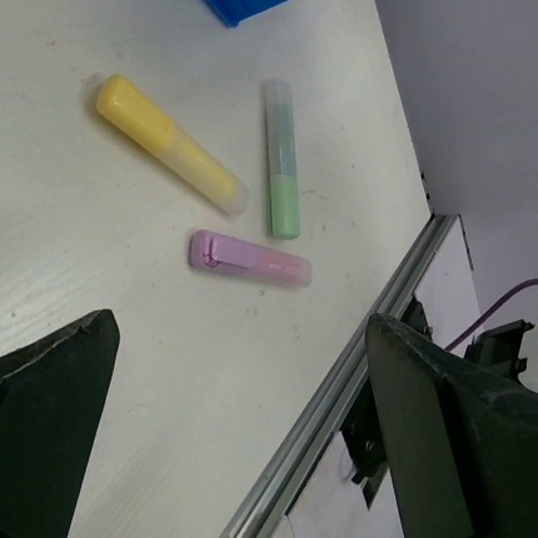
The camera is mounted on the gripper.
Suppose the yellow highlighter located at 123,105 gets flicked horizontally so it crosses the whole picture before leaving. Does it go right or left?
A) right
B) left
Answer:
A)
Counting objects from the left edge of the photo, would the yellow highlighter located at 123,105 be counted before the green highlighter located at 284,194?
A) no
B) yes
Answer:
B)
